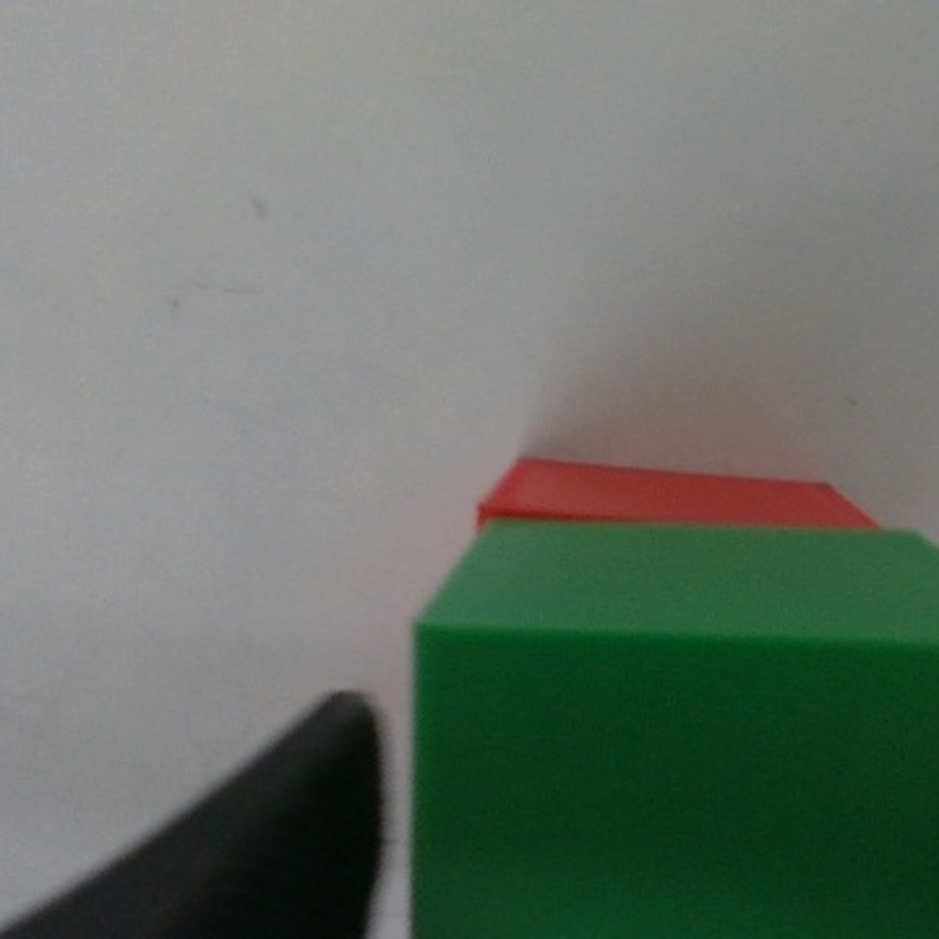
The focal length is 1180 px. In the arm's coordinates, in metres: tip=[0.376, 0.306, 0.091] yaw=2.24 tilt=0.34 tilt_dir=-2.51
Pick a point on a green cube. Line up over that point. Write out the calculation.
Green cube: at (744, 731)
Where the gripper would land: (673, 794)
Error right in the image ≈ 0.003 m
Error up in the image ≈ 0.013 m
Image right, in the arm's axes = (cos(yaw), sin(yaw)) = (cos(2.24), sin(2.24)) = (-0.620, 0.784)
Image up, in the arm's axes = (-sin(yaw), cos(yaw)) = (-0.784, -0.620)
Move = error right × image right + error up × image up = 0.003 × (-0.620, 0.784) + 0.013 × (-0.784, -0.620) = (-0.012, -0.006) m
Goal = tip + move = (0.376, 0.306) + (-0.012, -0.006) = (0.364, 0.300) m
Length of the move = √((-0.012)² + (-0.006)²) = 0.013 m
Lined up before the move (within 0.02 m)? 0.013 < 0.02, so yes
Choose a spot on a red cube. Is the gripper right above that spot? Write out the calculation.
Red cube: at (671, 494)
Where the gripper would land: (673, 794)
Error right in the image ≈ 0.002 m
Error up in the image ≈ 0.029 m
Image right, in the arm's axes = (cos(yaw), sin(yaw)) = (cos(2.24), sin(2.24)) = (-0.620, 0.784)
Image up, in the arm's axes = (-sin(yaw), cos(yaw)) = (-0.784, -0.620)
Move = error right × image right + error up × image up = 0.002 × (-0.620, 0.784) + 0.029 × (-0.784, -0.620) = (-0.024, -0.016) m
Goal = tip + move = (0.376, 0.306) + (-0.024, -0.016) = (0.352, 0.290) m
Length of the move = √((-0.024)² + (-0.016)²) = 0.029 m
Lined up (within 0.02 m)? 0.029 ≥ 0.02, so no
